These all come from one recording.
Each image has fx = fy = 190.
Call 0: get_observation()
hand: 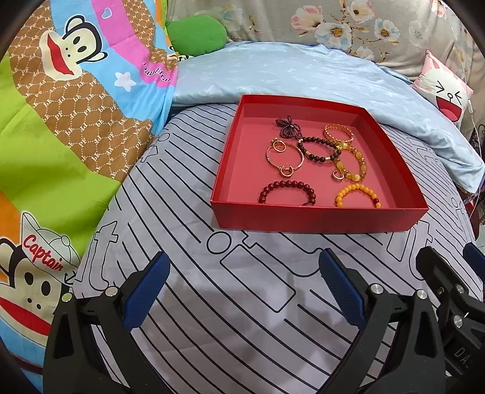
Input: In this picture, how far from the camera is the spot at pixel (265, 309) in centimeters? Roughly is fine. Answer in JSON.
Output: {"result_cm": 14}
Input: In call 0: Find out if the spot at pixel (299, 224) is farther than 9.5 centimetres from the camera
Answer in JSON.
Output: {"result": true}
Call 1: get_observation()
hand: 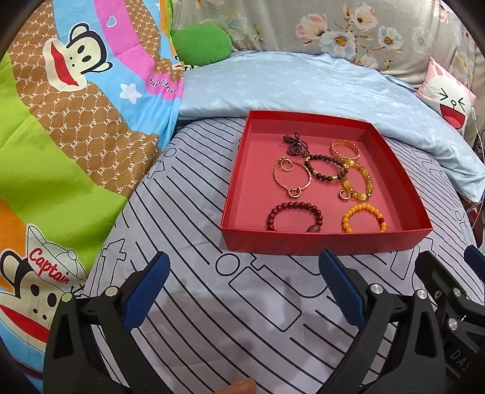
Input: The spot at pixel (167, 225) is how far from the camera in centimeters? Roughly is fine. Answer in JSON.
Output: {"result_cm": 22}
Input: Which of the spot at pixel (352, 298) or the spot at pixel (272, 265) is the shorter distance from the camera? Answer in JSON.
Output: {"result": "spot at pixel (352, 298)"}
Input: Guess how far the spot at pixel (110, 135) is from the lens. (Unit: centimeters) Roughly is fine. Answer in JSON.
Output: {"result_cm": 28}
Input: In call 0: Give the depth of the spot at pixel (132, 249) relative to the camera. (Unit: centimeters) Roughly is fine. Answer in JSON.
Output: {"result_cm": 18}
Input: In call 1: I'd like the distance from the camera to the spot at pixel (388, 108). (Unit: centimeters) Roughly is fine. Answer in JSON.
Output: {"result_cm": 37}
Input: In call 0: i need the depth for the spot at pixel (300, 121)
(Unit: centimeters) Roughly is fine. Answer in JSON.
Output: {"result_cm": 32}
